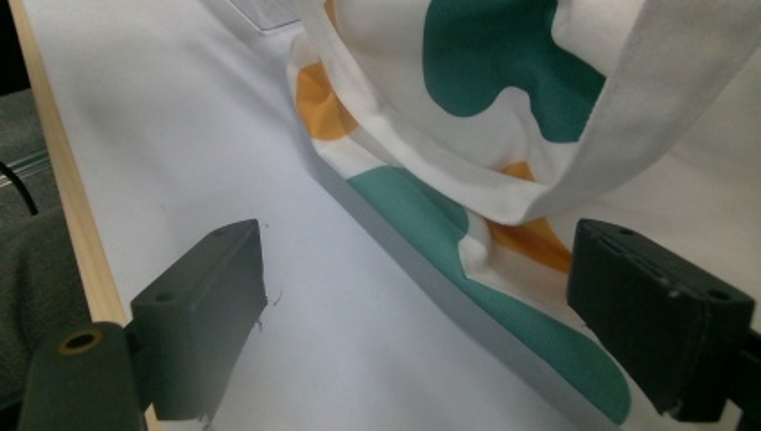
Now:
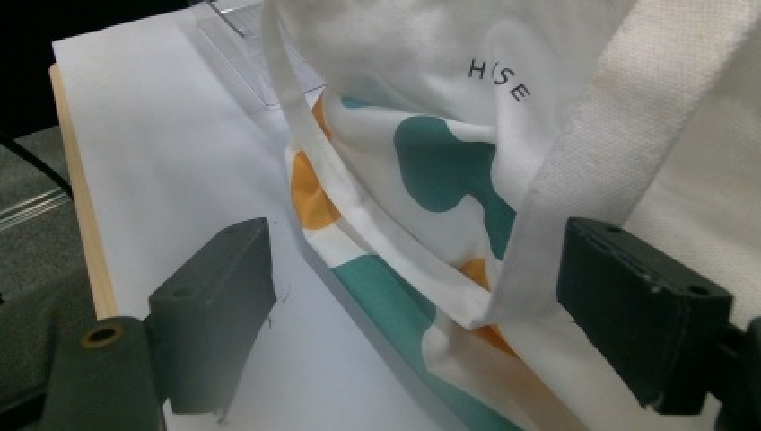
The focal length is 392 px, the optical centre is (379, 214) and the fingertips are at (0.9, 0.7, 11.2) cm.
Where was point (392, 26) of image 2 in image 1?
out of view
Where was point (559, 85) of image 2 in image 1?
out of view
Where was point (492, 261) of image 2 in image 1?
[543, 152]
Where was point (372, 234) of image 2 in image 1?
[393, 143]
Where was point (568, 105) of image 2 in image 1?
out of view
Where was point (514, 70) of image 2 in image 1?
out of view
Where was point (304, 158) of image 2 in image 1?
[310, 70]
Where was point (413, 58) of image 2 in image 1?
out of view
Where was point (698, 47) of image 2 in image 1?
out of view
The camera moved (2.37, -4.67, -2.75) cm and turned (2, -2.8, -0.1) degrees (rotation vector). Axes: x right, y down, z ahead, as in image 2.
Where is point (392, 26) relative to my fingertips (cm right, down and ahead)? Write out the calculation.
Match in image 1: out of view, so can't triangulate
Depth: about 19.4 cm
Right of the camera = (x - centre x) * depth / focal length = (392 - 379) * 19.4 / 392 = 0.6 cm
Down from the camera = (y - centre y) * depth / focal length = (26 - 214) * 19.4 / 392 = -9.3 cm
From the fingertips = (right, down, depth) - fingertips = (0.6, -9.3, 19.4) - (0.9, 0.7, 11.2) = (-0.3, -10.0, 8.2) cm
If I closed now, would that point be between the fingertips? no
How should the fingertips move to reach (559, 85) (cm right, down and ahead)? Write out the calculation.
Match in image 1: out of view, so can't triangulate
Depth: about 15.5 cm
Right of the camera = (x - centre x) * depth / focal length = (559 - 379) * 15.5 / 392 = 7.1 cm
Down from the camera = (y - centre y) * depth / focal length = (85 - 214) * 15.5 / 392 = -5.1 cm
From the fingertips = (right, down, depth) - fingertips = (7.1, -5.1, 15.5) - (0.9, 0.7, 11.2) = (6.2, -5.8, 4.3) cm
If I closed now, would that point be between the fingertips? no
